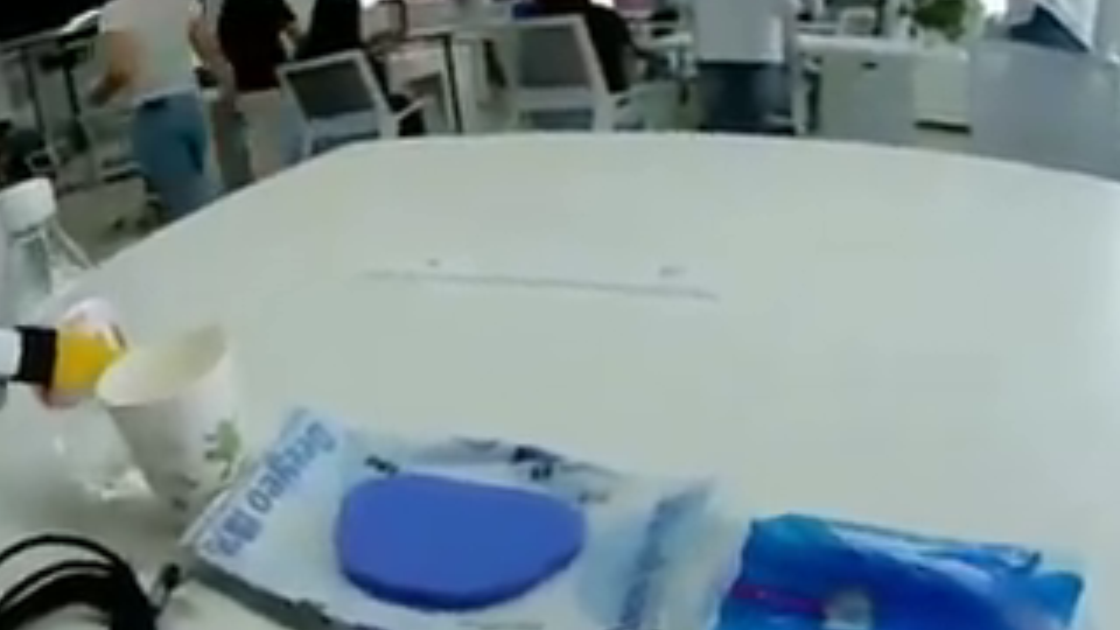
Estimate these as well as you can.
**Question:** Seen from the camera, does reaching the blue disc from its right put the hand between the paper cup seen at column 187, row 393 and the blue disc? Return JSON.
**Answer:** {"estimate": "no"}

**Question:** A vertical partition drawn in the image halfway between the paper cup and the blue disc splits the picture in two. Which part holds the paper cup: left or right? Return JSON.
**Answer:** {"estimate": "left"}

